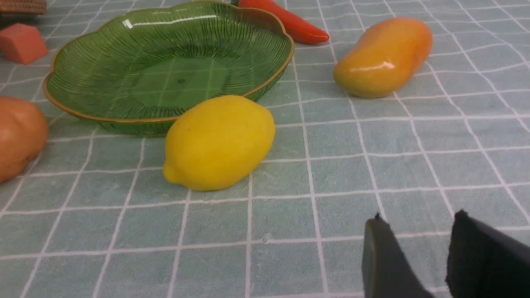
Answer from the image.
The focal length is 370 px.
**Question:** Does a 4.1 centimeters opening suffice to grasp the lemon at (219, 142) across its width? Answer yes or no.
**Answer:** No

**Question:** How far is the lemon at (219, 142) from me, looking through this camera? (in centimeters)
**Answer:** 25.3 centimeters

